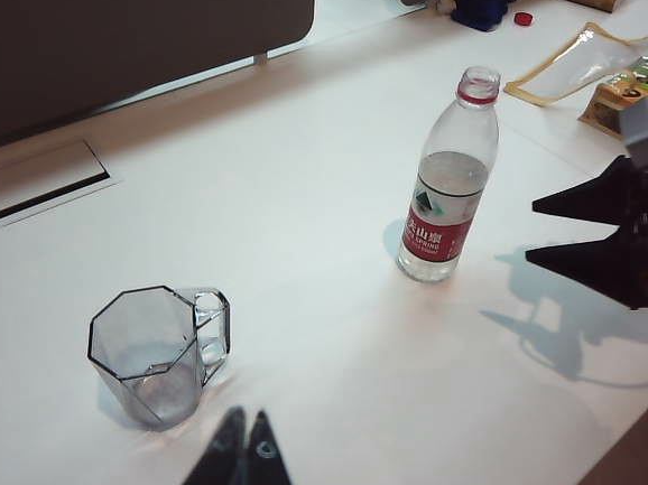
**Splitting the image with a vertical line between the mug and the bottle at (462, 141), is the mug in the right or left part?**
left

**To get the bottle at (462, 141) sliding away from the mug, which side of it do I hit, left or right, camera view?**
left

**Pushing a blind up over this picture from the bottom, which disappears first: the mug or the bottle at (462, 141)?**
the mug

